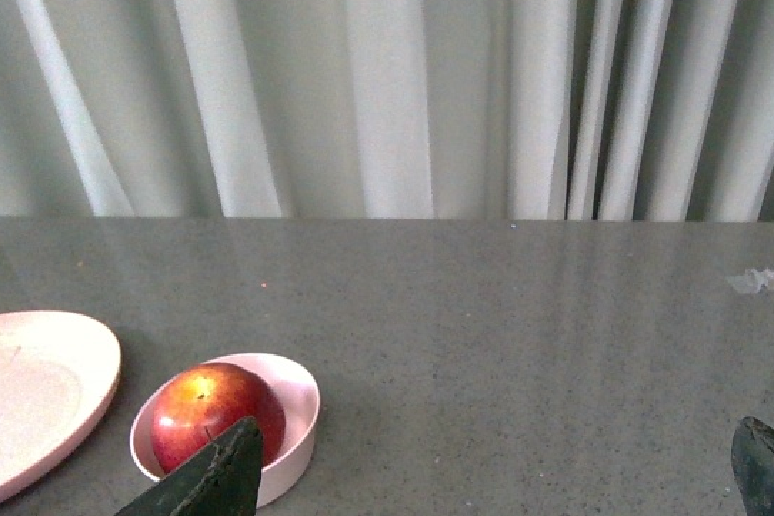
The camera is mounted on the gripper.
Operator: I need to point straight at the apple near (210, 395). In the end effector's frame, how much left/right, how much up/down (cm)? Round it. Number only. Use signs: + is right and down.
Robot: [-15, 15]
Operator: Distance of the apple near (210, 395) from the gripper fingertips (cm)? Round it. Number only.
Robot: 28
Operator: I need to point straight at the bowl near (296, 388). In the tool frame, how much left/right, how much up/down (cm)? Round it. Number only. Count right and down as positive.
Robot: [-12, 19]
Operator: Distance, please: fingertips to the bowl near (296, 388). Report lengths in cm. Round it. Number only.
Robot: 33
